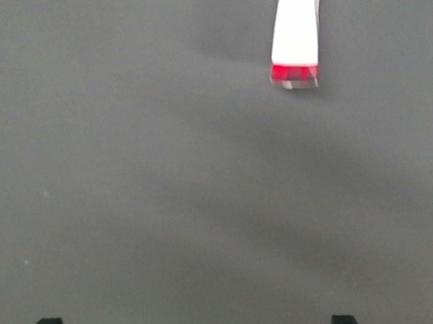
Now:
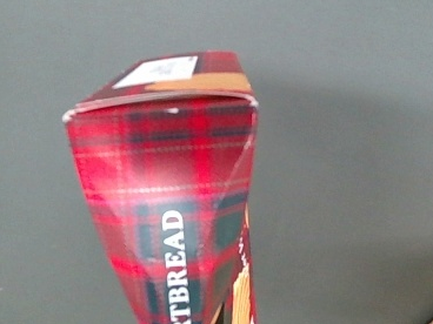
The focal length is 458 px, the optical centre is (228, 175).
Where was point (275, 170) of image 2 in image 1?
[356, 222]
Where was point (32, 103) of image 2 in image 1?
[129, 85]
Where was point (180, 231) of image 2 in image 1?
moved
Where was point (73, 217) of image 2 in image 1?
[129, 212]
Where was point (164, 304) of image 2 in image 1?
moved
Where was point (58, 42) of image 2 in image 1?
[179, 31]
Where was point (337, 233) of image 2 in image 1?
[395, 301]
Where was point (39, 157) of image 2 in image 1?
[116, 142]
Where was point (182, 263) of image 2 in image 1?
moved
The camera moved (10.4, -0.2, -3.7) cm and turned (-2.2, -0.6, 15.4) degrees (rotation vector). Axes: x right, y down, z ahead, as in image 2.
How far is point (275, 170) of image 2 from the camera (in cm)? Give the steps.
Match in image 1: (356, 222)
Lens distortion: small
With the camera's turn undone = (356, 222) rotated by (2.2, 0.6, -15.4) degrees = (366, 168)
Disparity in x = 366 − 275 = 91 px
Pixels from centre = 366 − 228 = 138 px
Depth = (focal length × move right − pixels from centre × move ahead) ÷ disparity = (458 × 10.4 − 138 × (-3.7)) ÷ 91 = (4763.2 − (-510.6)) ÷ 91 = 5273.8 ÷ 91 = 58.0 cm
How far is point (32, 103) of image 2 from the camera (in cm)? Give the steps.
Match in image 1: (129, 85)
Lens distortion: small
With the camera's turn undone = (129, 85) rotated by (2.2, 0.6, -15.4) degrees = (110, 96)
Disparity in x = 110 − 32 = 78 px
Pixels from centre = 110 − 228 = -118 px
Depth = (focal length × move right − pixels from centre × move ahead) ÷ disparity = (458 × 10.4 − (-118) × (-3.7)) ÷ 78 = (4763.2 − 436.6) ÷ 78 = 4326.6 ÷ 78 = 55.5 cm
